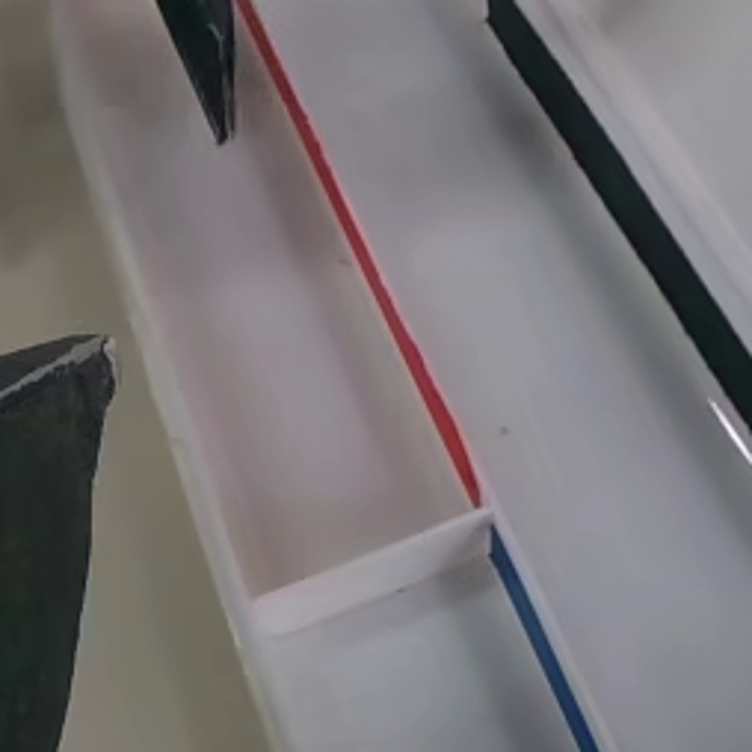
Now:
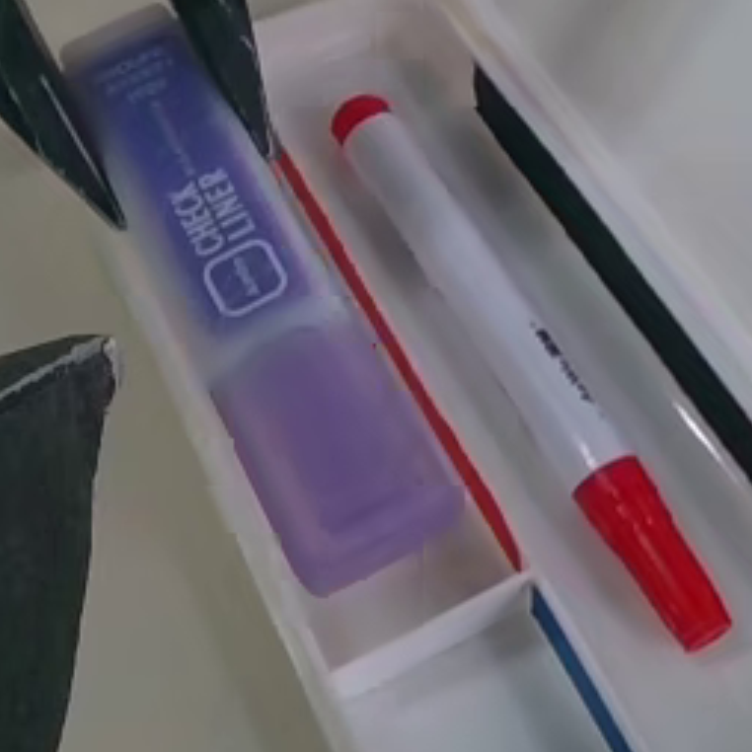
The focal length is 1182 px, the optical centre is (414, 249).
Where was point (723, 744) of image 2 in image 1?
[695, 721]
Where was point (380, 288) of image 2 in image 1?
[362, 198]
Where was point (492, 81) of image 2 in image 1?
out of view
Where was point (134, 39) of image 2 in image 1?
moved
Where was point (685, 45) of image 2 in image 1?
out of view
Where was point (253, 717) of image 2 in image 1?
[171, 646]
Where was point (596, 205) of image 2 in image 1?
[606, 122]
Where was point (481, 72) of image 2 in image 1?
out of view
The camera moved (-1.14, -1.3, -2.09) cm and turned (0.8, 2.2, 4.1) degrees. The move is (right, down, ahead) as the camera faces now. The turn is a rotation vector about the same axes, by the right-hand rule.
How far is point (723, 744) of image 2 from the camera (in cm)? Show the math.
In image 1: (695, 721)
Lens distortion: small
Without the rotation = (695, 721) rotated by (-0.8, -2.2, -4.1) degrees = (682, 716)
Disparity in x = 682 − 723 = -41 px
Pixels from centre = 682 − 414 = 268 px
Depth = (focal length × move right − pixels from centre × move ahead) ÷ disparity = (1182 × (-1.14) − 268 × (-2.09)) ÷ (-41) = (-1347.48 − (-560.12)) ÷ (-41) = -787.36 ÷ (-41) = 19.2 cm
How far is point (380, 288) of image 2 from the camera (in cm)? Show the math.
In image 1: (362, 198)
Lens distortion: small
Without the rotation = (362, 198) rotated by (-0.8, -2.2, -4.1) degrees = (314, 220)
Disparity in y = 220 − 288 = -68 px
Pixels from centre = 220 − 249 = -29 px
Depth = (focal length × move down − pixels from centre × move ahead) ÷ disparity = (1182 × (-1.3) − (-29) × (-2.09)) ÷ (-68) = (-1536.6 − 60.61) ÷ (-68) = -1597.21 ÷ (-68) = 23.5 cm
